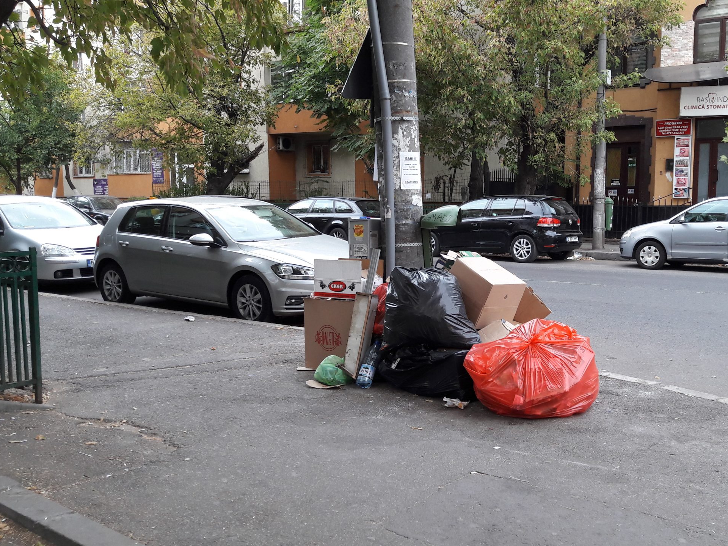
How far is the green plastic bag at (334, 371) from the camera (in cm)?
612.5
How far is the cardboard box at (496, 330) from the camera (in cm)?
584.4
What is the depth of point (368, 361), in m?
6.043
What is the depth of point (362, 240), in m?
6.477
